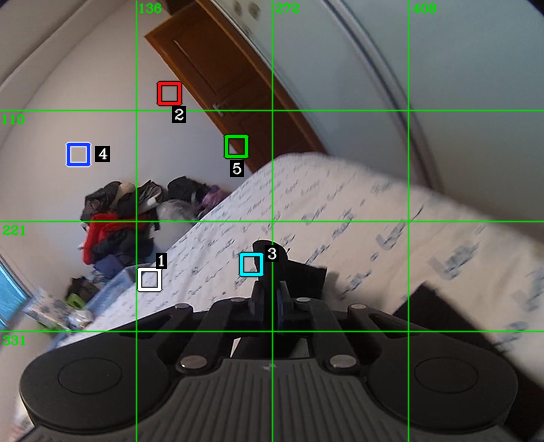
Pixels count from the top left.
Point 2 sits 2.06 m from the camera.
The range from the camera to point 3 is 0.34 m.
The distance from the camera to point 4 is 1.96 m.
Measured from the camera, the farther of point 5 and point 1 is point 5.
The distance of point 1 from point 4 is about 2.30 m.
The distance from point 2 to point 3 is 2.39 m.
